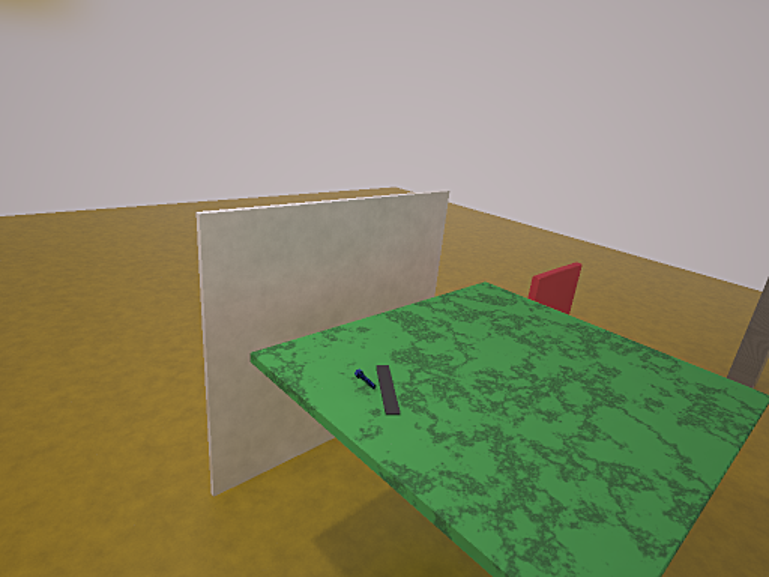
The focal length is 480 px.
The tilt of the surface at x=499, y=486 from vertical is 90°.
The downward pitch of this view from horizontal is 22°.
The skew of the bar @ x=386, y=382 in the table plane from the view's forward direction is 9°.
